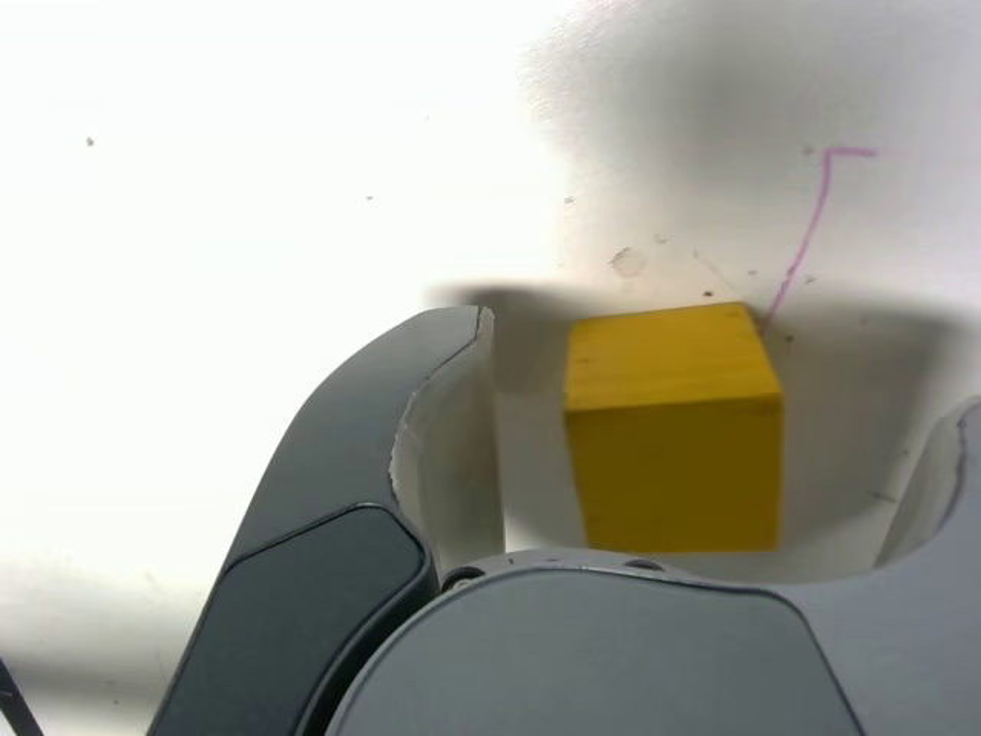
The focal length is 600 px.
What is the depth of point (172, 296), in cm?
16.6
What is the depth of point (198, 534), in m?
0.220
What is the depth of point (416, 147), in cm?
13.3
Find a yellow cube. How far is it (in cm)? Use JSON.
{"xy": [673, 422], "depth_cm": 11.2}
